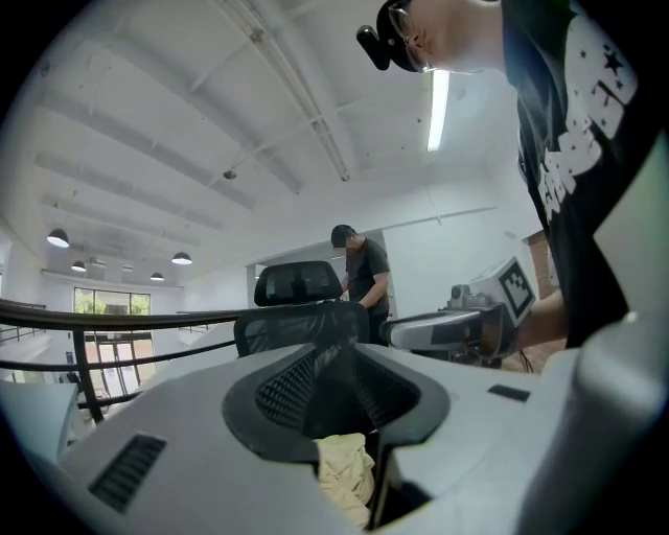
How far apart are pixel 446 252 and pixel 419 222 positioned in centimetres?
73.0

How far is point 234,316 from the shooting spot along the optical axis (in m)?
1.040

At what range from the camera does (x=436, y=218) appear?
2.506 m

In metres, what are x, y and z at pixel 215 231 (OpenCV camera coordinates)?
(-3.915, -1.148, 4.460)

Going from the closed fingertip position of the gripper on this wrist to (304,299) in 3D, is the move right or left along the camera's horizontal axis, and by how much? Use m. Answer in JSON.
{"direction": "left", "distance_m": 0.130}

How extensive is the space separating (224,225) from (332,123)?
174.49 inches

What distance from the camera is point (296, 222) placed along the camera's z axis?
3.512 metres

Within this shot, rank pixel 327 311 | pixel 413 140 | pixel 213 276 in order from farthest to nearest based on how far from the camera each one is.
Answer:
pixel 213 276
pixel 413 140
pixel 327 311

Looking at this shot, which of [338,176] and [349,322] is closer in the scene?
[349,322]

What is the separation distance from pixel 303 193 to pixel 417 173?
101.47 inches

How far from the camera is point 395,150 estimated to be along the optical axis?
251.4 centimetres

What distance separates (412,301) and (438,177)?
2515 mm

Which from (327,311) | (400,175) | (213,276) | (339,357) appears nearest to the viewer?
(339,357)

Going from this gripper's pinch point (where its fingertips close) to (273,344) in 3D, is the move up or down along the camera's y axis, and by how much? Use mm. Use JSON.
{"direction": "down", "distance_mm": 249}

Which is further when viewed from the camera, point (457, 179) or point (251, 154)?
point (457, 179)

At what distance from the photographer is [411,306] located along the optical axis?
2491 millimetres

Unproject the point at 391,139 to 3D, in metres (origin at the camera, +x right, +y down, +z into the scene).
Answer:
(1.034, -2.256, 2.255)

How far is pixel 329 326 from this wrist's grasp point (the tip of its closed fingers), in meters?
0.527

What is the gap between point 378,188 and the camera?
9.635 feet

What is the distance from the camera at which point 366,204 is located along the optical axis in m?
2.991

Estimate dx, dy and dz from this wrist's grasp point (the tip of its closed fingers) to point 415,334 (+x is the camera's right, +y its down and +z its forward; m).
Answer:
(0.078, 0.019, 0.035)

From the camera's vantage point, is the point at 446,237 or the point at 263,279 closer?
the point at 263,279

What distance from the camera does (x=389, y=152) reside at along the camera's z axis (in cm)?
254.8

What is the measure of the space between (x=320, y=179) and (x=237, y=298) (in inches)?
148.63

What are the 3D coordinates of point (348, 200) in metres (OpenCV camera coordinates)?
(0.319, -1.380, 3.133)

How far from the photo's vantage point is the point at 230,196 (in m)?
3.247

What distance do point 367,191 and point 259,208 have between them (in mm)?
2932
